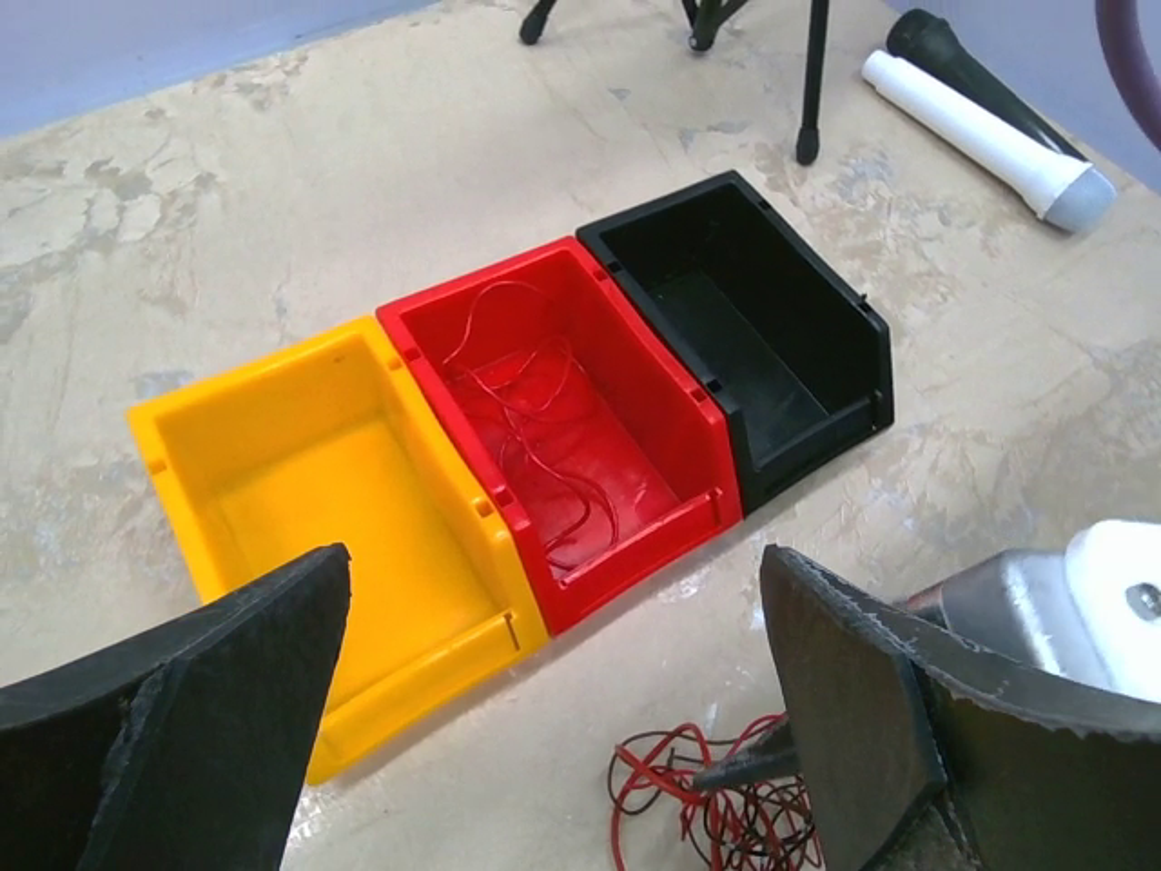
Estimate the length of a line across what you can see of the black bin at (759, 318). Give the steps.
Physical span ~ 18.0 cm
Edge pixels: (678, 192), (837, 453)
Apparent span = sqrt((837 - 678)**2 + (453 - 192)**2) = 306 px
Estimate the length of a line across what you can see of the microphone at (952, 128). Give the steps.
Physical span ~ 22.5 cm
Edge pixels: (867, 81), (1103, 212)
Apparent span = sqrt((1103 - 867)**2 + (212 - 81)**2) = 270 px
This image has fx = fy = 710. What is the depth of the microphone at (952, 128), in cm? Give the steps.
Depth = focal length * physical span / apparent span = 710 * 22.5 / 270 = 59.2 cm
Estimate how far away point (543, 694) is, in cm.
35.1
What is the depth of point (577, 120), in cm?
56.4
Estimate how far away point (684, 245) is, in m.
0.46
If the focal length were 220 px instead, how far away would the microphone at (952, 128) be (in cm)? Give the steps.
Depth = focal length * physical span / apparent span = 220 * 22.5 / 270 = 18.3 cm
